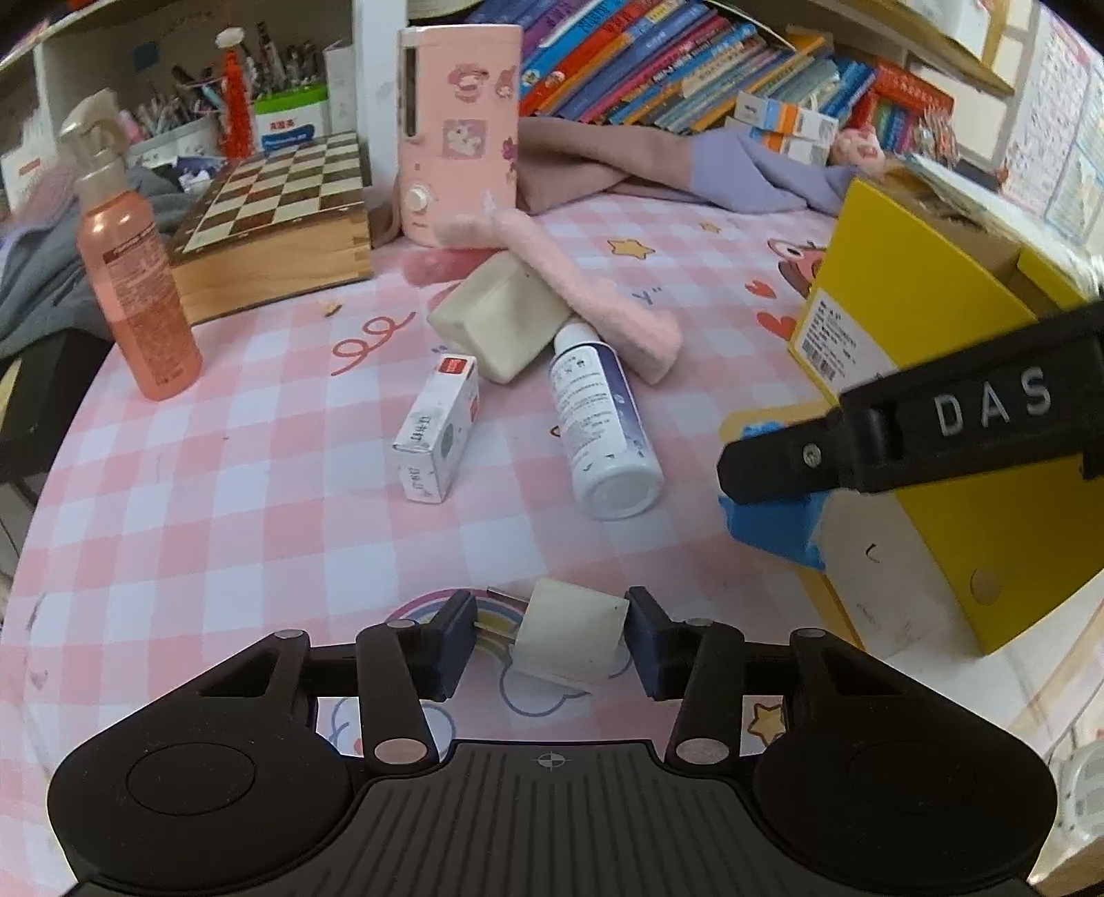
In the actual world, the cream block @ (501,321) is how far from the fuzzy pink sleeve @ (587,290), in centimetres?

Around 4.0 centimetres

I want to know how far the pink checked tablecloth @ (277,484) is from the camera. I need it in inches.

Around 7.8 inches

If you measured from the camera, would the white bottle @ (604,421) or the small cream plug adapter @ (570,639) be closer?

The small cream plug adapter

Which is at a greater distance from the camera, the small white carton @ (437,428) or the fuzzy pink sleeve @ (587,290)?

The fuzzy pink sleeve

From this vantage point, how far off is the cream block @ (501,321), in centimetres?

Around 22.0 centimetres

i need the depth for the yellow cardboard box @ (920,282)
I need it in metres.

Around 0.182 metres

